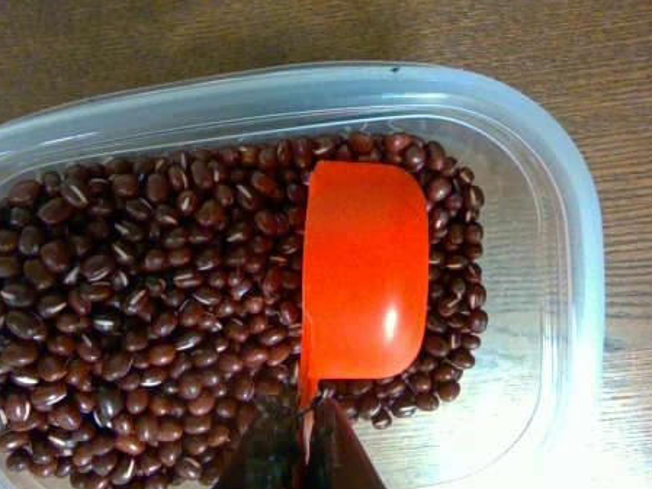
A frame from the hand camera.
(1) Say the depth of the dark red-brown beans located at (140, 322). Give it in centimeters. Digits only.
Solution: 12.0
(2) closest to cam between the surface at (122, 214) and the surface at (588, 112)?
Solution: surface at (122, 214)
(3) The orange scoop located at (363, 272) vs the surface at (129, 71): is the first one nearer the camera? Answer yes or no.
Solution: Yes
